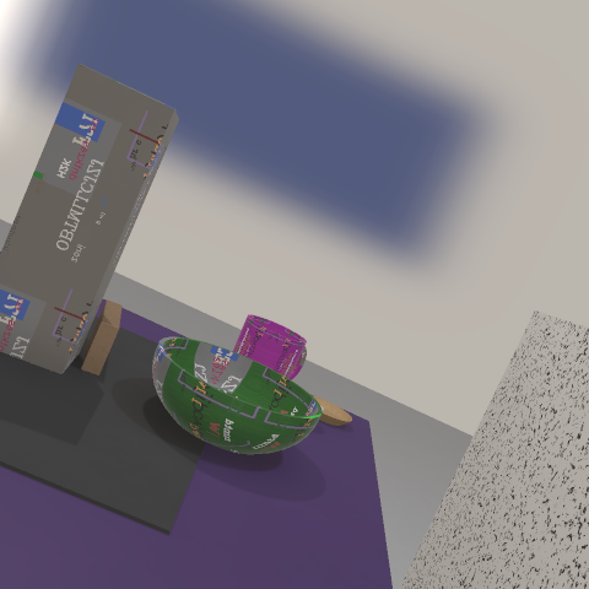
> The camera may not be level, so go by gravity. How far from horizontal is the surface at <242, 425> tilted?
Approx. 74 degrees.
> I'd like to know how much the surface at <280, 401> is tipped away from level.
Approx. 68 degrees.
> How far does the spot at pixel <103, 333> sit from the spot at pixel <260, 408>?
Approx. 176 millimetres.
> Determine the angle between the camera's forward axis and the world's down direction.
Approx. 85 degrees.
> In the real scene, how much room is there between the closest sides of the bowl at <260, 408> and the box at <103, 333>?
Approx. 40 millimetres.
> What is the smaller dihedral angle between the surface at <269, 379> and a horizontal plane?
Approx. 83 degrees.
